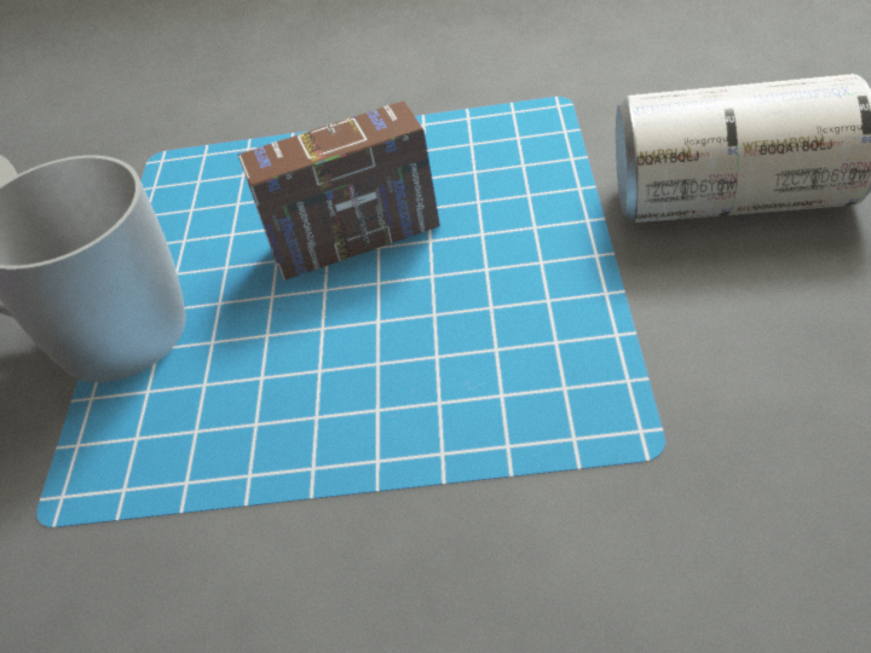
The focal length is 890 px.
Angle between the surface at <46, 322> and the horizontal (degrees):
88°
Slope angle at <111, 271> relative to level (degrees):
89°
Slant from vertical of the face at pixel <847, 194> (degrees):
17°
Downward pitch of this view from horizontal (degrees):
45°
